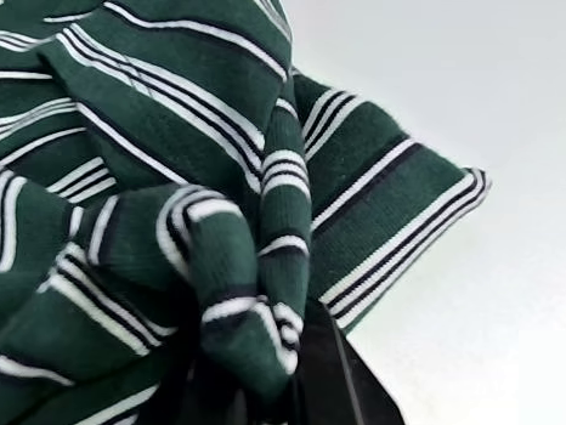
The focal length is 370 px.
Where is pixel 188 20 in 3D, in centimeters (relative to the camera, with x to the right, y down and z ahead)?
(-2.7, -5.4, 11.3)

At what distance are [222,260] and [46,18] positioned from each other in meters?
0.16

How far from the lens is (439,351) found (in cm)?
9.9

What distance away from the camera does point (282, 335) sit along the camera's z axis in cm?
6.1

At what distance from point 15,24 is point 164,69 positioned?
0.312 ft

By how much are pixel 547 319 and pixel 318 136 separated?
8.4 cm

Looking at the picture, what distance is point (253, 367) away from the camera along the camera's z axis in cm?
5.7

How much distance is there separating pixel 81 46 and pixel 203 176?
7.5 centimetres

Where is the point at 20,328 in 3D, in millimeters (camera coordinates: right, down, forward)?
(-58, 25, 78)

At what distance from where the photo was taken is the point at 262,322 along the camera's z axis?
5.9 centimetres

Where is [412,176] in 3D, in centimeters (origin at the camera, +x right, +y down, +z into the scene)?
(3.2, -0.9, 9.4)

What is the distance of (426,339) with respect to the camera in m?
0.10

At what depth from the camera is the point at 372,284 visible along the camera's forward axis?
0.09 meters

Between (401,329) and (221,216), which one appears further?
(401,329)

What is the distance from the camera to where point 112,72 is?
0.12 metres

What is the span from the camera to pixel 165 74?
0.363 feet

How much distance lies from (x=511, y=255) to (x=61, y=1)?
200 mm

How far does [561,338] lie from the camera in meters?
0.10

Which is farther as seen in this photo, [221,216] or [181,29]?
[181,29]

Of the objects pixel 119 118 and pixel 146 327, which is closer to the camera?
pixel 146 327

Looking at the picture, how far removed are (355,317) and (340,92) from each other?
2.32 inches
